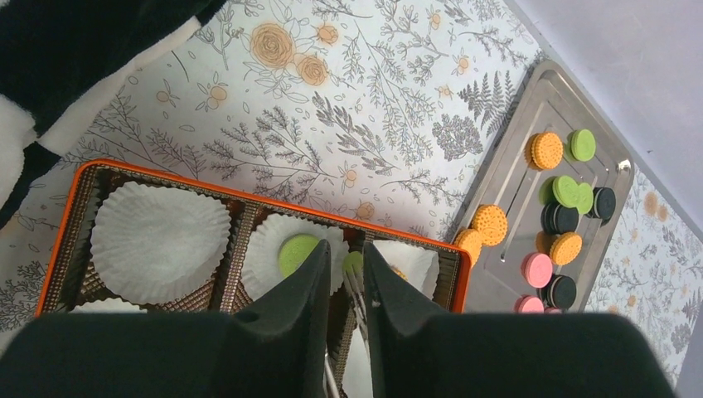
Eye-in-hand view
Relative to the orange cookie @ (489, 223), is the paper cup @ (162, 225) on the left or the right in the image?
left
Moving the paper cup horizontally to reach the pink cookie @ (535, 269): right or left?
right
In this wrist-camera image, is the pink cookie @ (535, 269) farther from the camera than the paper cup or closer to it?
farther
